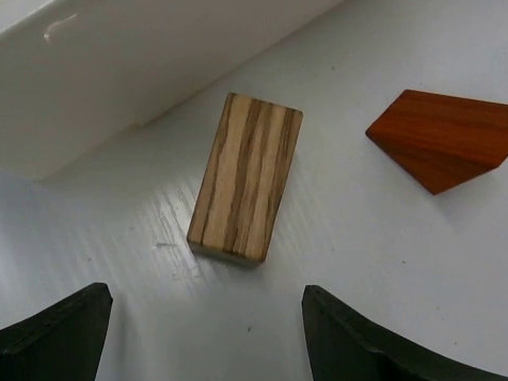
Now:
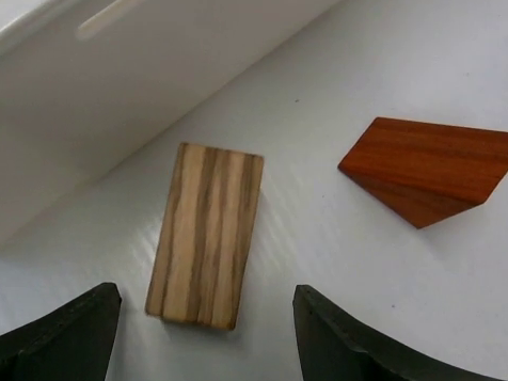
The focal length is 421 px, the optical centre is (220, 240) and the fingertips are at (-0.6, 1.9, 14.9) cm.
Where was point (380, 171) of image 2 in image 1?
[404, 136]
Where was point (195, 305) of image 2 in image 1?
[232, 237]
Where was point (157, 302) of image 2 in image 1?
[198, 232]
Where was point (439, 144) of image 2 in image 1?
[461, 115]
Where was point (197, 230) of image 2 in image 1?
[238, 171]
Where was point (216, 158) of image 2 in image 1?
[260, 109]
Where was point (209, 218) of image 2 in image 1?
[250, 162]
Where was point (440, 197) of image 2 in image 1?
[457, 162]
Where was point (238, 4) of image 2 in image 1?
out of view
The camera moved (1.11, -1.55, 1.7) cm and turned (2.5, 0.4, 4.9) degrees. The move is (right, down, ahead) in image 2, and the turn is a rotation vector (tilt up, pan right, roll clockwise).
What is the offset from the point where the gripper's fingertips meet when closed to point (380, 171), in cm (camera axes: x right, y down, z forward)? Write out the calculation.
In image 1: (404, 136)
Lens distortion: small
Corrected for the turn = (404, 136) rotated by (-2.5, -0.4, -4.9) degrees = (390, 141)
Parallax in y = 141 − 171 = -30 px
Pixels from centre = 141 − 240 = -99 px
Depth = (focal length × move down − pixels from centre × move ahead) ÷ parallax = (421 × (-1.55) − (-99) × 1.7) ÷ (-30) = (-652.55 − (-168.3)) ÷ (-30) = -484.25 ÷ (-30) = 16.1 cm
Right of the camera = (x − centre x) × depth ÷ focal length = (380 − 220) × 16.1 ÷ 421 = 6.1 cm
Down from the camera = (y − centre y) × depth ÷ focal length = (171 − 240) × 16.1 ÷ 421 = -2.6 cm
From the fingertips = (right, down, depth) − fingertips = (6.1, -2.6, 16.1) − (-0.6, 1.9, 14.9) = (6.7, -4.5, 1.2) cm
If I closed now, would that point be between the fingertips? no
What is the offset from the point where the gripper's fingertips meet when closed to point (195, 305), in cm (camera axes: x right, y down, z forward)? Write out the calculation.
In image 1: (232, 237)
Lens distortion: small
Corrected for the turn = (232, 237) rotated by (-2.5, -0.4, -4.9) degrees = (230, 254)
Parallax in y = 254 − 305 = -51 px
Pixels from centre = 254 − 240 = 14 px
Depth = (focal length × move down − pixels from centre × move ahead) ÷ parallax = (421 × (-1.55) − 14 × 1.7) ÷ (-51) = (-652.55 − 23.8) ÷ (-51) = -676.35 ÷ (-51) = 13.3 cm
Right of the camera = (x − centre x) × depth ÷ focal length = (195 − 220) × 13.3 ÷ 421 = -0.8 cm
Down from the camera = (y − centre y) × depth ÷ focal length = (305 − 240) × 13.3 ÷ 421 = 2.1 cm
From the fingertips = (right, down, depth) − fingertips = (-0.8, 2.1, 13.3) − (-0.6, 1.9, 14.9) = (-0.2, 0.2, -1.6) cm
If I closed now, would that point be between the fingertips? maybe
